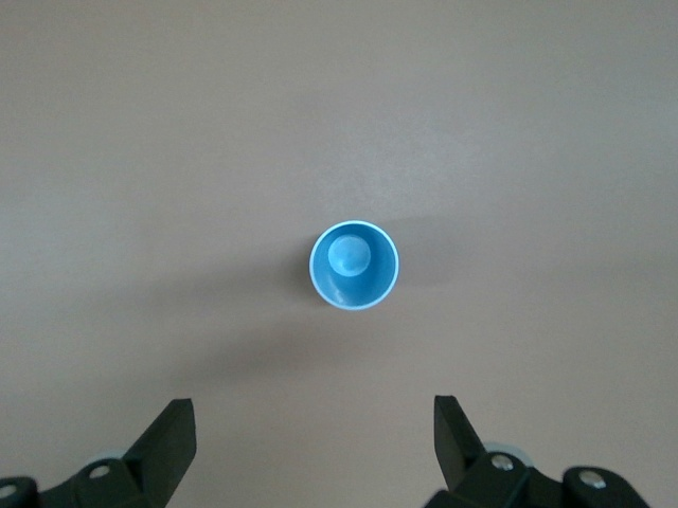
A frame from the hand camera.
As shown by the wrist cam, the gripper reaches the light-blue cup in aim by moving up.
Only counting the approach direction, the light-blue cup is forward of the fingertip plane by 31.1 cm.
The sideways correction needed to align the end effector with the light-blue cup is 2.8 cm right.
